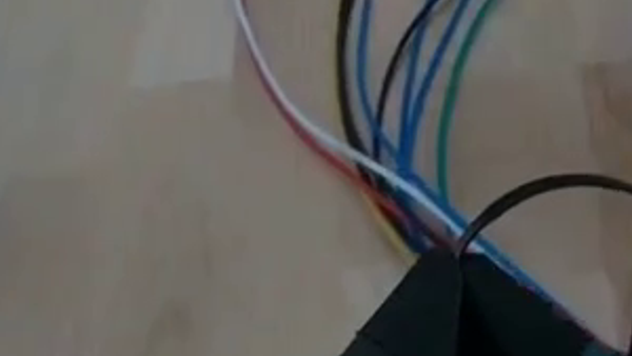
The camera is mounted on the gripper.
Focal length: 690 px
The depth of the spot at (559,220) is 21 cm.
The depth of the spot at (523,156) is 23 cm.
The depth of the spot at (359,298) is 22 cm.
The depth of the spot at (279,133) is 26 cm.
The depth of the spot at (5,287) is 26 cm.
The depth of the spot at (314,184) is 24 cm.
